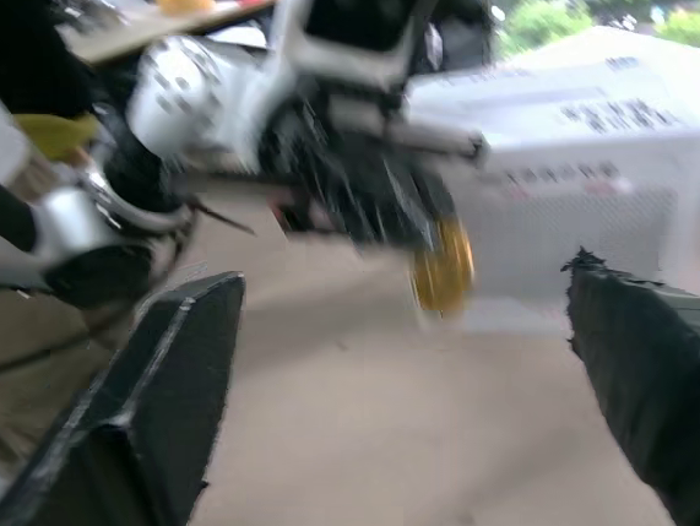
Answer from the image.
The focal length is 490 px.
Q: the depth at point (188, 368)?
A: 2.9 in.
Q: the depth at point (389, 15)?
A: 6.8 in.
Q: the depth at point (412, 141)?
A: 7.3 in.
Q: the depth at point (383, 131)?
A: 7.0 in.
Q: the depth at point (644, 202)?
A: 9.5 in.
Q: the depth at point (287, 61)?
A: 7.3 in.
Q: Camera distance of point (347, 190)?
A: 5.3 in.
